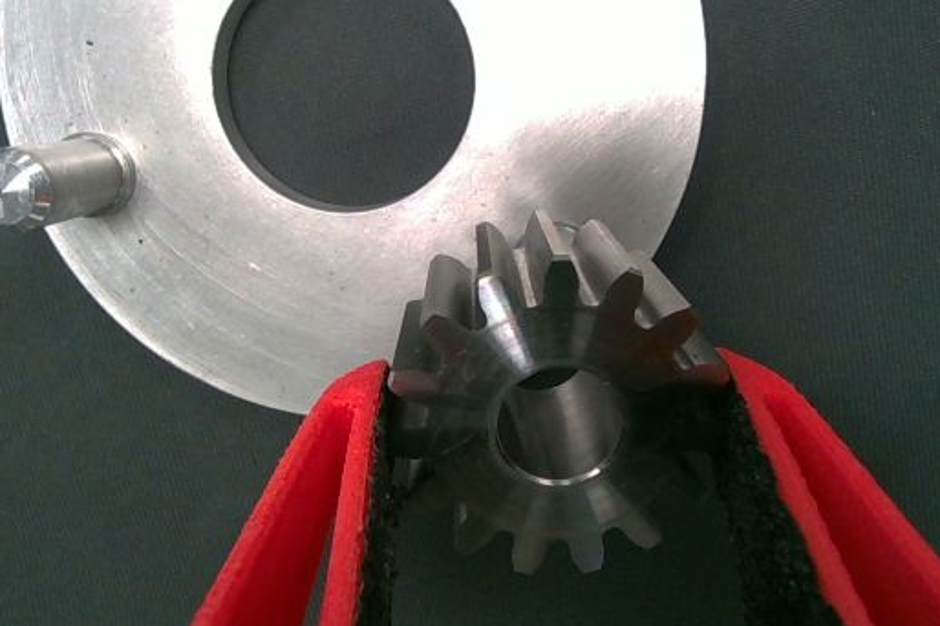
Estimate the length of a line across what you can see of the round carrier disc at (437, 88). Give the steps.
Physical size ≈ 13.8 cm
Edge pixels: (0, 88), (703, 88)
Size in the image = 703 - 0 = 703 px
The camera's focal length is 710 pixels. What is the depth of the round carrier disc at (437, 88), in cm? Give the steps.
Depth = focal length * physical size / size in the image = 710 * 13.8 / 703 = 13.9 cm
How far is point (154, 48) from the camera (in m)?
0.14
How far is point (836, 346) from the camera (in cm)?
14.6
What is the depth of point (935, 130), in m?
0.14
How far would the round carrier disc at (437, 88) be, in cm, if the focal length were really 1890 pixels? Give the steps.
Depth = focal length * physical size / size in the image = 1890 * 13.8 / 703 = 37.1 cm
